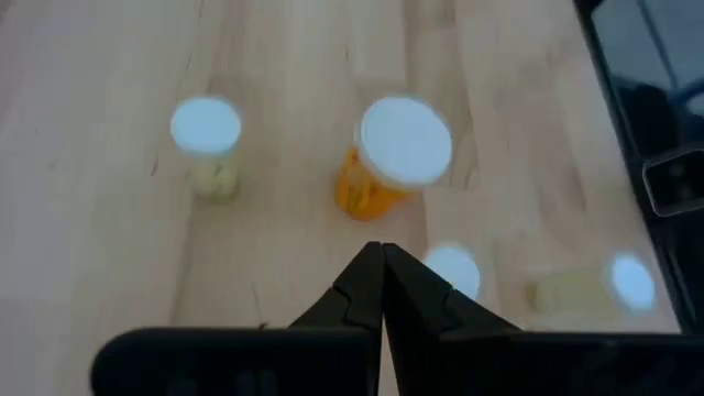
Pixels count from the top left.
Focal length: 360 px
Input: Do we move right or left to line up with the bottles at (454, 271)?
1: left 2: right
Output: 2
Input: Give the along-axis distance from the fingertip plane to the bottles at (454, 271).
1: 0.036 m 2: 0.064 m
Output: 1
